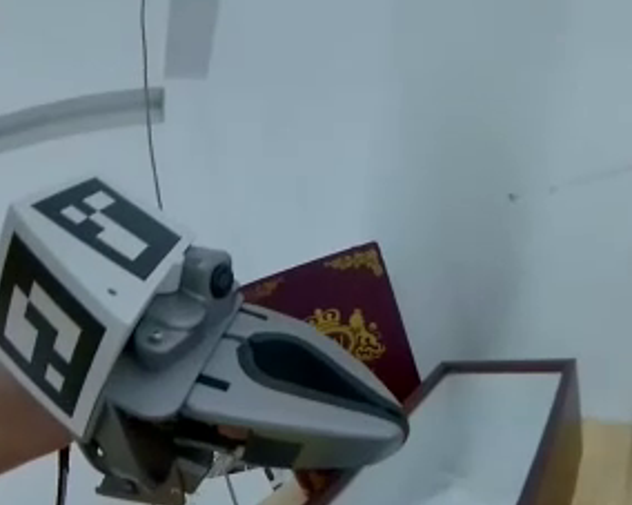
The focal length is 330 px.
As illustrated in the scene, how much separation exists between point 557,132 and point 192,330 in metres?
0.293

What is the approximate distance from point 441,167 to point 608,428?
1.014 feet

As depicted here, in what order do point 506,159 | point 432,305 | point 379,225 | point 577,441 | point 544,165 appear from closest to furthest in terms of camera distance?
point 577,441, point 544,165, point 506,159, point 432,305, point 379,225

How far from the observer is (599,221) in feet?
0.695

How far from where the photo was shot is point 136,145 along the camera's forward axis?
0.769 meters

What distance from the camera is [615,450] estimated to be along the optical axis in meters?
0.170

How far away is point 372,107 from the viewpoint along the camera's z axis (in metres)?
0.400

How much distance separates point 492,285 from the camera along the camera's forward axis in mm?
302

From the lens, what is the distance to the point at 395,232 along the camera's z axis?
0.398m

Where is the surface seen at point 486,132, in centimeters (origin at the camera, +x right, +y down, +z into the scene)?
(14.9, -11.9, 28.9)

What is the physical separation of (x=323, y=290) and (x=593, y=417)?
0.290 m

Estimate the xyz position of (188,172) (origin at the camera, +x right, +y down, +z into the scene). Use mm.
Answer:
(-289, -185, 797)

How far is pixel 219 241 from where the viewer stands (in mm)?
854

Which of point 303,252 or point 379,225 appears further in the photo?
point 303,252

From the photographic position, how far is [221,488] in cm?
56.2

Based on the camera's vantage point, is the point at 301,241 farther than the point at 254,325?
Yes

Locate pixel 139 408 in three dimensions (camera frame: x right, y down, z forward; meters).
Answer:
(-0.065, 0.050, 0.109)

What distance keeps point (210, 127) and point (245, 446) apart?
796mm

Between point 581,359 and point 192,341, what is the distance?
1.010ft

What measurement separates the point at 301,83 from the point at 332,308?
36.0cm

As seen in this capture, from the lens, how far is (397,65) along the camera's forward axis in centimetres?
36.2

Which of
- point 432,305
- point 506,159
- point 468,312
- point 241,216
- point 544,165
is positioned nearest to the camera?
point 544,165
